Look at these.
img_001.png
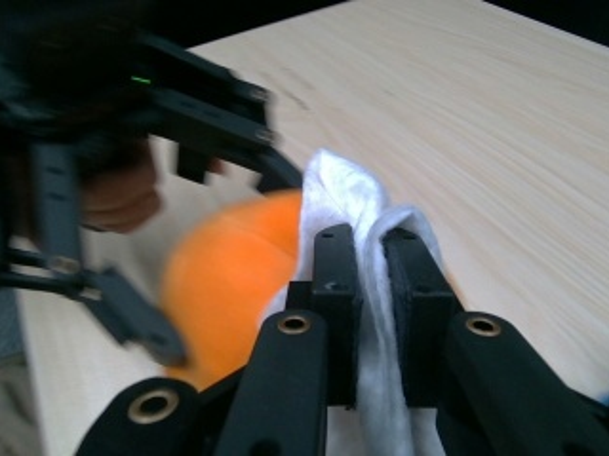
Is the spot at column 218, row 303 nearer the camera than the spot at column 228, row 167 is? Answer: Yes.
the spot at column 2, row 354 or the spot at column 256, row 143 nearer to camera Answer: Going with the spot at column 256, row 143.
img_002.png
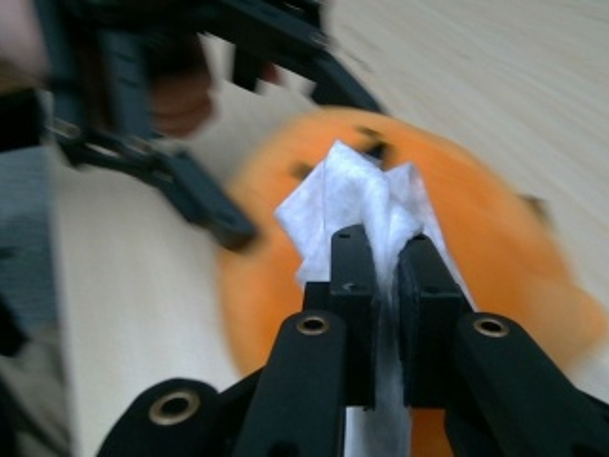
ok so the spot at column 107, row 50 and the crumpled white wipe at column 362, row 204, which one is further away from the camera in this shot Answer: That would be the spot at column 107, row 50.
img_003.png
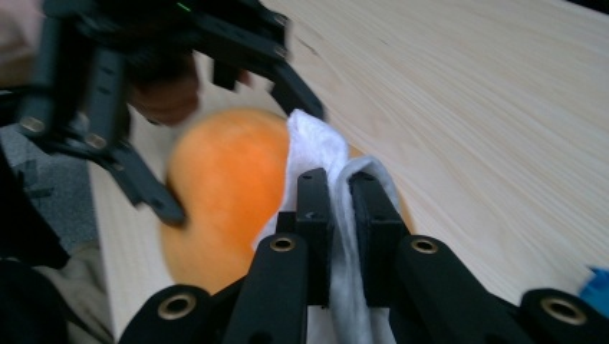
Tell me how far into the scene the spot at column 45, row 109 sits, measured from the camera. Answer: That's 12.2 cm.
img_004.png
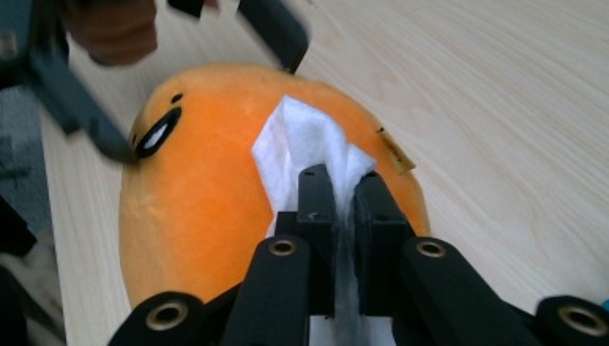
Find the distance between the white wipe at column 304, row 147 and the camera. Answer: The camera is 9.7 cm from the white wipe at column 304, row 147.
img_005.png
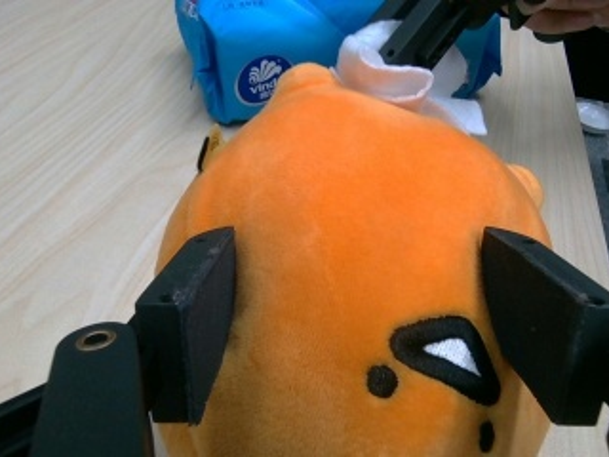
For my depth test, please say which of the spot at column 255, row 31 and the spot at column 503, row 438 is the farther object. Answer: The spot at column 255, row 31.
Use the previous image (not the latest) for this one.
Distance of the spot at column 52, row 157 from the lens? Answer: About 24.9 cm.
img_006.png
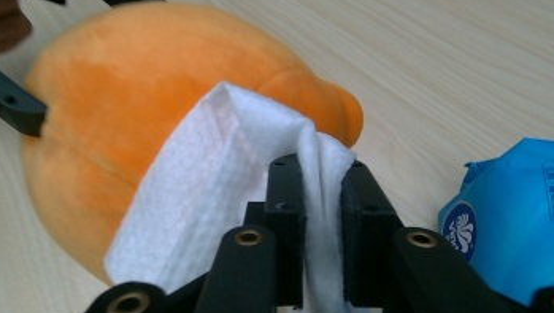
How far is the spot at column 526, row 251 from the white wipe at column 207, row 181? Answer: Best guess: 10.6 cm.
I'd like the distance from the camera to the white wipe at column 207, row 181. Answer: It's about 9.4 cm away.
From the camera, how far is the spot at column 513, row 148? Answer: Looks like 13.7 cm.
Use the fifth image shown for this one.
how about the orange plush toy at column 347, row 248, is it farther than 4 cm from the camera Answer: Yes.
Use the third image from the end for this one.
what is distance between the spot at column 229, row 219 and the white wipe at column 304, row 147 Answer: Roughly 2.8 cm in a straight line.
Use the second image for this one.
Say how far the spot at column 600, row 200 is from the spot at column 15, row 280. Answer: I'd say 131.9 cm.
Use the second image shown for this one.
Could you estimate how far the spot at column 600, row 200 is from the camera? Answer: Depth: 23.4 cm.
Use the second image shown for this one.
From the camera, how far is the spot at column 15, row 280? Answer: About 114.9 cm from the camera.
